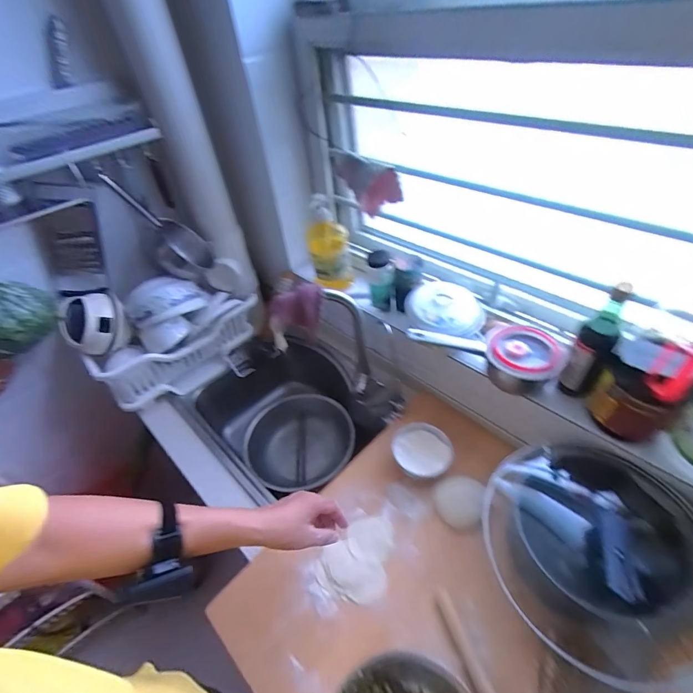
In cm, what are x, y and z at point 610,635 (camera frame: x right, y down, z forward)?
(38.9, 42.6, 55.0)

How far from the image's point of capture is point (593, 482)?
0.683 m

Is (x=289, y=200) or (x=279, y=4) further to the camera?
(x=289, y=200)

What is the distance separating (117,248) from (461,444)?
112.7 centimetres

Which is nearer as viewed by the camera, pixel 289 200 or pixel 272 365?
pixel 289 200

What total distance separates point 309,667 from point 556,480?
545 millimetres

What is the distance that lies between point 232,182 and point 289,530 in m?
0.978

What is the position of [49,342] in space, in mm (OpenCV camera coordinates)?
(-763, -11, 955)

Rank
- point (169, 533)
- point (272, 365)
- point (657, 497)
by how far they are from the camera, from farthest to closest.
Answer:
point (272, 365) → point (657, 497) → point (169, 533)

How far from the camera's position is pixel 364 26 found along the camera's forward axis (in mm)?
709

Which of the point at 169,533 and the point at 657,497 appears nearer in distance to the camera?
the point at 169,533

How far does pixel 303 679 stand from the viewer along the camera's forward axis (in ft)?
1.934

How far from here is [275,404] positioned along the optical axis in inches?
46.95

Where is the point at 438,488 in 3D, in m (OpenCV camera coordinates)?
(0.188, 0.290, 0.762)

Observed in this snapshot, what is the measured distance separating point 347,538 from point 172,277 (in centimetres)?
74.5

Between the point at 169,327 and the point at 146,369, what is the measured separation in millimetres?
144

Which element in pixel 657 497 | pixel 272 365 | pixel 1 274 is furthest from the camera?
pixel 272 365

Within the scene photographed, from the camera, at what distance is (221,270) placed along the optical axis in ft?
3.622

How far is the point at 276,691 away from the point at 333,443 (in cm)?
58.1

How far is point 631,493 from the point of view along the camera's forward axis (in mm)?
647

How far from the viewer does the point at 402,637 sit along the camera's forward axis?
2.000 feet

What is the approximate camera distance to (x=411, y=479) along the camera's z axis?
78.4 cm

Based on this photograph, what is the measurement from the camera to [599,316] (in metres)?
0.629
